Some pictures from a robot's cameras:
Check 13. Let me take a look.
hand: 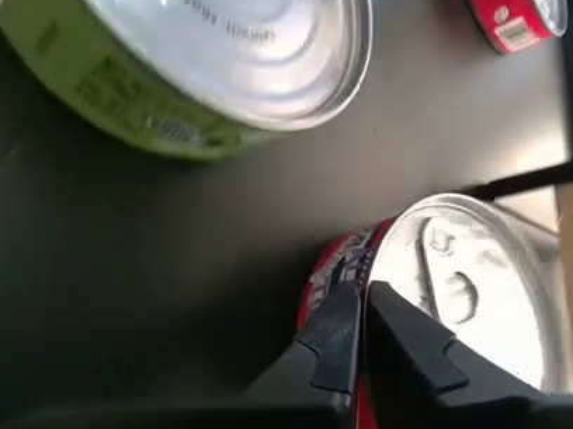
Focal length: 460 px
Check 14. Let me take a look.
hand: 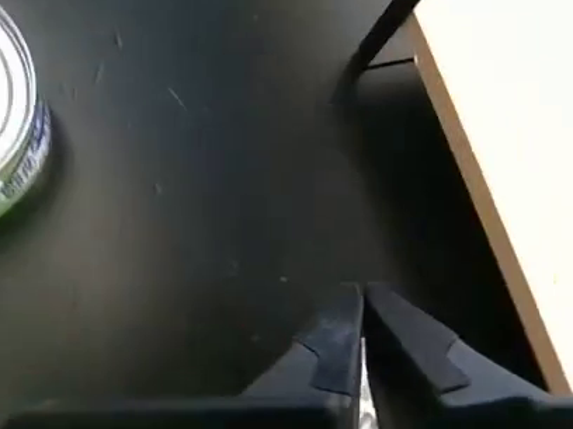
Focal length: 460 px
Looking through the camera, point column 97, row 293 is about 17.0 cm away.
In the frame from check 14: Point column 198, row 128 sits 19.6 cm from the camera.
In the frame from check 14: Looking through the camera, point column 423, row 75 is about 19.1 cm away.
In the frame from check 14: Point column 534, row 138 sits 18.8 cm from the camera.
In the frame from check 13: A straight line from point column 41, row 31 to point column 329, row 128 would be 9.3 cm long.
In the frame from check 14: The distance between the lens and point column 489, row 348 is 20.7 cm.
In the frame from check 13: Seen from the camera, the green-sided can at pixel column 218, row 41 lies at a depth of 9.0 cm.
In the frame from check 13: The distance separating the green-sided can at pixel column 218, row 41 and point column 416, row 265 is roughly 8.4 cm.
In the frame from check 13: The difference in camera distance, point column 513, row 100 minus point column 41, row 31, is 20.8 cm.
